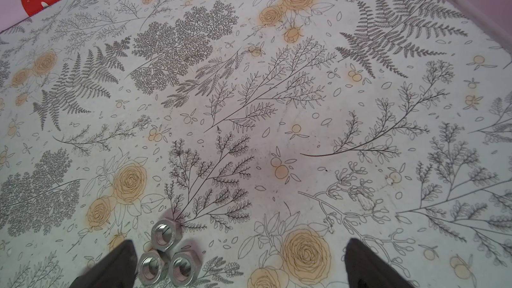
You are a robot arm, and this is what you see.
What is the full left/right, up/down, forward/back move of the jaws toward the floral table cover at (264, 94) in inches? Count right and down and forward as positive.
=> (0.9, -0.7, 6.4)
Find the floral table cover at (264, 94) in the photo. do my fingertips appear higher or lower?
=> lower
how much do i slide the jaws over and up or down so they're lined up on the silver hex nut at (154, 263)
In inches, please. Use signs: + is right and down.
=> (-3.2, 3.9)
